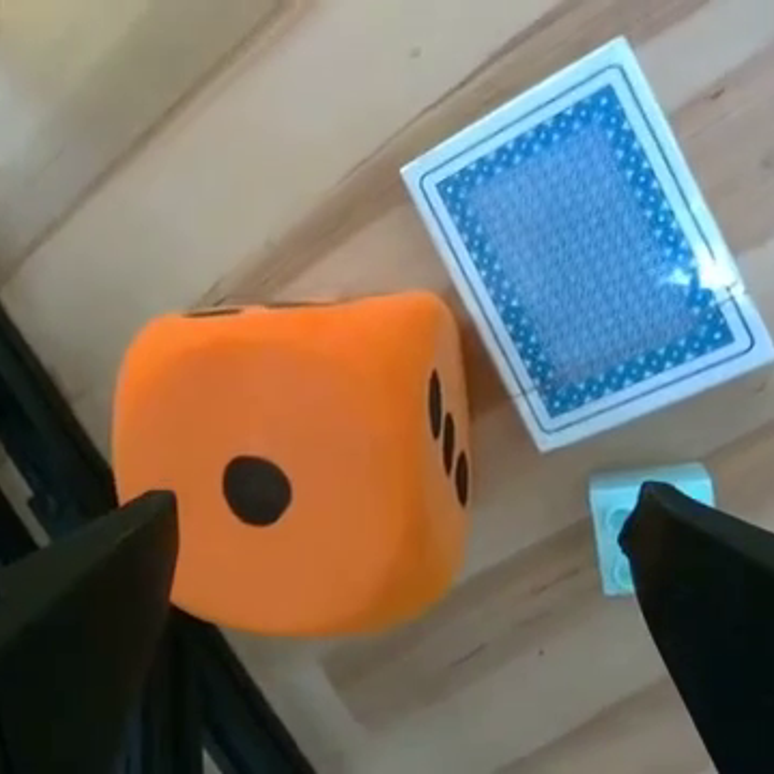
### Fingers closer to the black frame rail or the orange dotted die? Reply in plain English.
closer: the orange dotted die

### how far in front of the tool tip is the blue-backed card deck, along the approach
Answer in millimetres. Reply in plain English.
Approximately 92 millimetres.

### Is the blue-backed card deck located at the right of the gripper, in this picture? Reply YES or NO.
YES.

